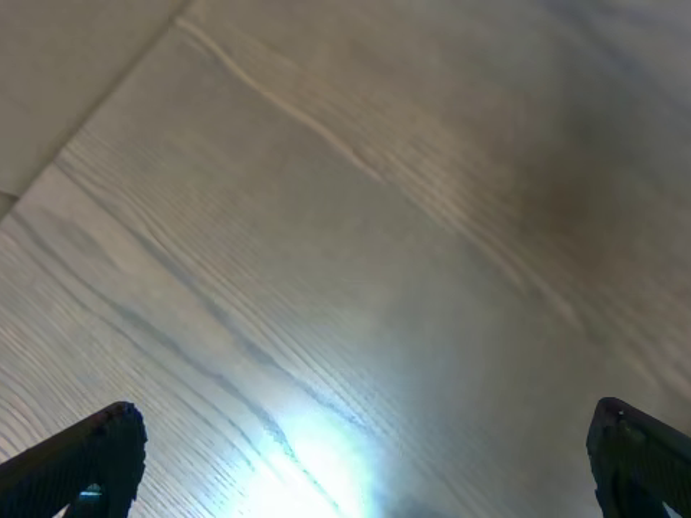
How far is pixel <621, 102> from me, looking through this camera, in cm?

Roughly 42.4cm

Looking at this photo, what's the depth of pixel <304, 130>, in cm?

Roughly 46.0cm

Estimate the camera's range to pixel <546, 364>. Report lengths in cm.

Roughly 39.5cm

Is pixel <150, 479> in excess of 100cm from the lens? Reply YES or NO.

NO

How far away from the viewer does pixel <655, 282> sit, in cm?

Roughly 39.5cm

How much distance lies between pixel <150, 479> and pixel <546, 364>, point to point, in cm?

Roughly 36.6cm

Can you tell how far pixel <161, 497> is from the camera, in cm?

Roughly 41.9cm

